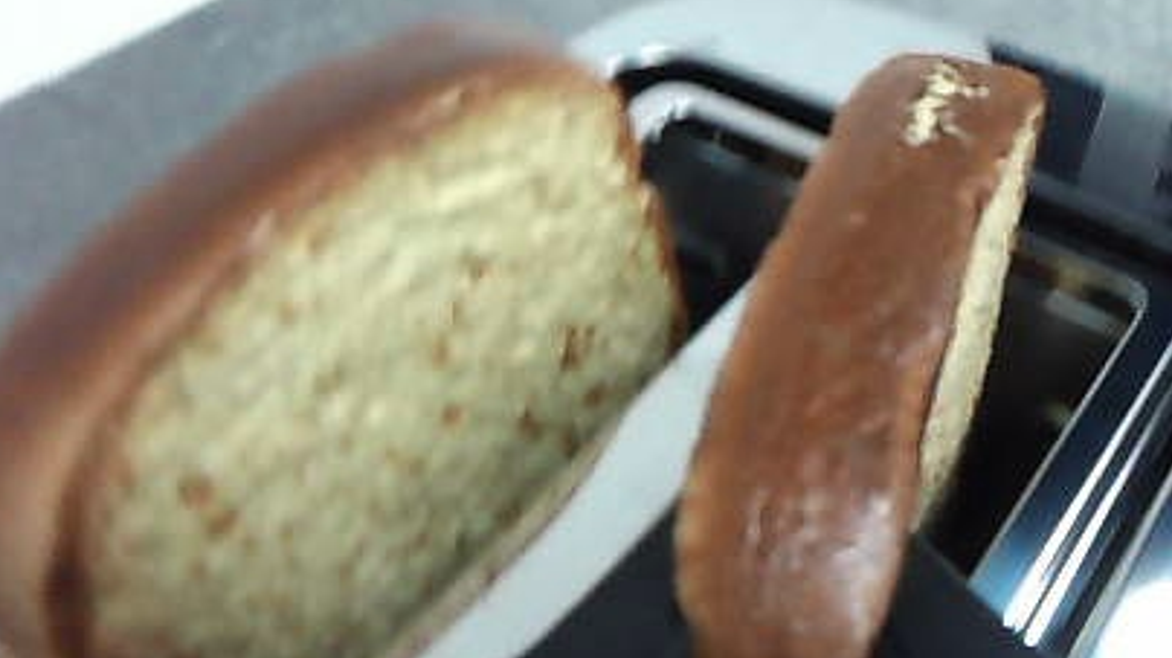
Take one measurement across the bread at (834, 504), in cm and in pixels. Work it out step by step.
Real size: about 1.7 cm
Edge pixels: (690, 467), (917, 525)
Size in the image = sqrt((917 - 690)^2 + (525 - 467)^2) = 234 px
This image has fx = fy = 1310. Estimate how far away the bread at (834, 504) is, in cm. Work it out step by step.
Distance from the camera = focal length * real size / size in the image = 1310 * 1.7 / 234 = 9.5 cm
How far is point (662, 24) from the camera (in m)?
0.263
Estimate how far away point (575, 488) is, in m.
0.185
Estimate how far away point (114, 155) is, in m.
0.525
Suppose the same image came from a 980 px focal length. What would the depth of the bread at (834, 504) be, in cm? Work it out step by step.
Distance from the camera = focal length * real size / size in the image = 980 * 1.7 / 234 = 7.1 cm
